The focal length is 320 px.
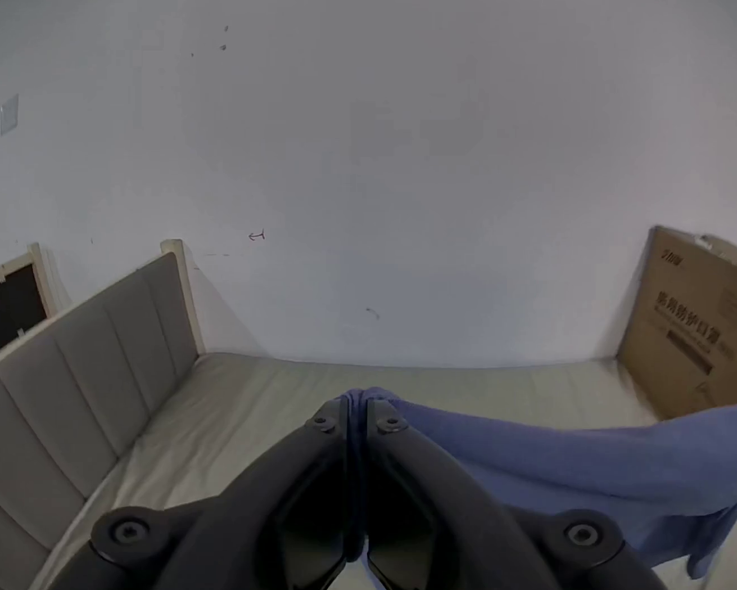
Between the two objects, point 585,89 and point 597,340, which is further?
point 597,340

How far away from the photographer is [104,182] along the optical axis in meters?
0.792

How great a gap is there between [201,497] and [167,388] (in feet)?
1.243

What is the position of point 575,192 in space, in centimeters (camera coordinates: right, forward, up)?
(57.9, 73.7, 27.0)

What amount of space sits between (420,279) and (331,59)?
0.629m

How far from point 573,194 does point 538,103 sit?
267 mm

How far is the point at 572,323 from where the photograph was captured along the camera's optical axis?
0.906 meters

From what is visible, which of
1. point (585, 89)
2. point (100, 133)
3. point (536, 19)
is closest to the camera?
point (536, 19)

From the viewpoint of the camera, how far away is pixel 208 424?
0.711m

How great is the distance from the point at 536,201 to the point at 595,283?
0.352m

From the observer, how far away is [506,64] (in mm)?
612

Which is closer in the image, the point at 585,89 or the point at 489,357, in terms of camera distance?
the point at 585,89

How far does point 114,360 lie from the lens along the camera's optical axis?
22.87 inches

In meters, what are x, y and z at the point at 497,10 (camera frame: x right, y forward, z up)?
(0.342, 0.546, 0.712)

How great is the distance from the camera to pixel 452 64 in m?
0.628

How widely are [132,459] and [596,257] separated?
4.485 ft

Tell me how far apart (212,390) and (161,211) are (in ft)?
1.854

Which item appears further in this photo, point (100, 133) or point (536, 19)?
point (100, 133)

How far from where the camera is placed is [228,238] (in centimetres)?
85.6

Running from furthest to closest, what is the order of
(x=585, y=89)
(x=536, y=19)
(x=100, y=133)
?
(x=100, y=133)
(x=585, y=89)
(x=536, y=19)

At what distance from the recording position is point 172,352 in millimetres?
813

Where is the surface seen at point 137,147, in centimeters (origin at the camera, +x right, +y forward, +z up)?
(-71.9, 74.3, 44.4)

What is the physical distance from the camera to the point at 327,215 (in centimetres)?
81.4
